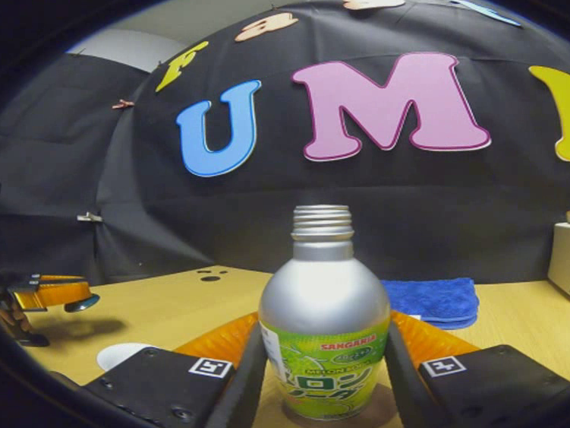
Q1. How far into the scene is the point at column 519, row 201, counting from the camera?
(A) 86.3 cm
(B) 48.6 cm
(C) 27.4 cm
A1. C

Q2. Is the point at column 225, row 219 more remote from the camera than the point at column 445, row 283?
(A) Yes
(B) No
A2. A

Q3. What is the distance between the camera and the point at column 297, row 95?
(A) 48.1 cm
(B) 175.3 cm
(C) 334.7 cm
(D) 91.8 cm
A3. A

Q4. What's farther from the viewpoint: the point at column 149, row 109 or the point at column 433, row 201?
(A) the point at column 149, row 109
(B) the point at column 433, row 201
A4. A

